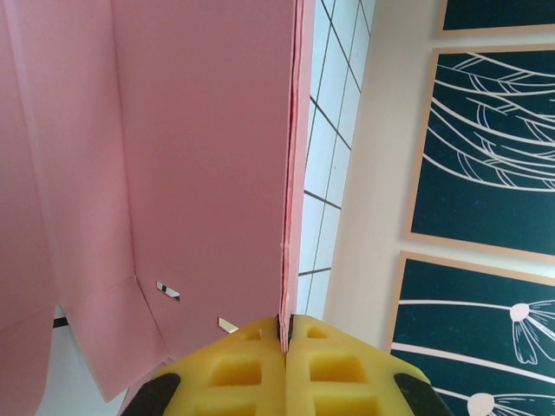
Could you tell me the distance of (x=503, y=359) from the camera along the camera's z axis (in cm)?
49.6

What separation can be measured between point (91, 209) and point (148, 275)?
0.160 ft

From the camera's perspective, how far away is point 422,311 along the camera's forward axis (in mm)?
543

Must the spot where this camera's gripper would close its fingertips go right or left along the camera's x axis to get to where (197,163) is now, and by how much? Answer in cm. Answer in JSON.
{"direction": "left", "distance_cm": 3.5}

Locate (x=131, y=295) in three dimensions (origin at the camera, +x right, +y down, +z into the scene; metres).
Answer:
(-0.088, 0.051, 0.206)

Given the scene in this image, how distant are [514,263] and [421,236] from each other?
0.133m

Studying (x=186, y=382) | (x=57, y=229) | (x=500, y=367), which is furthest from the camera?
(x=500, y=367)

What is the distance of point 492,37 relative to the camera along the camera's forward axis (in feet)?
1.791

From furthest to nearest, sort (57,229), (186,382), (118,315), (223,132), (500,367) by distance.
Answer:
1. (500,367)
2. (118,315)
3. (57,229)
4. (223,132)
5. (186,382)

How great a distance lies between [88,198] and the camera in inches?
7.10

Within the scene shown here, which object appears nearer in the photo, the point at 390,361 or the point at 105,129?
the point at 390,361

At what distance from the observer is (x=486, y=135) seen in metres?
0.535

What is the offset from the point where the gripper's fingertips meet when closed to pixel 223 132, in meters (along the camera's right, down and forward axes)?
(-0.021, -0.062, 0.027)

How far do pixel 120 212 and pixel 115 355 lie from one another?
0.084m

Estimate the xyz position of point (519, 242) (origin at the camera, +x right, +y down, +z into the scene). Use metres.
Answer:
(0.360, 0.045, 0.503)

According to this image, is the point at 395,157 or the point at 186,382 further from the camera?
the point at 395,157

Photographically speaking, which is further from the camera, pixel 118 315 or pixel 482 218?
pixel 482 218

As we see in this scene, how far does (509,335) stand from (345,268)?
256 mm

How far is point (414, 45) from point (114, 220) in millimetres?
593

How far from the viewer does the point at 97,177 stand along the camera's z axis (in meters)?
0.182

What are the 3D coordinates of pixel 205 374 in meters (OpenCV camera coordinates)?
(-0.014, 0.031, 0.065)

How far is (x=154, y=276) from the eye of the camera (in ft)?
0.640

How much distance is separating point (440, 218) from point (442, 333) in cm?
17.9

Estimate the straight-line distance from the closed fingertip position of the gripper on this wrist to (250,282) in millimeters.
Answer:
32

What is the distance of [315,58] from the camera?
367 millimetres

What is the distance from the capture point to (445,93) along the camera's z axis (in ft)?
1.849

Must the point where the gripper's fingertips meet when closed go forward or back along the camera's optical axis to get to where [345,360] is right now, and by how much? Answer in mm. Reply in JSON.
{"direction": "back", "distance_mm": 23}
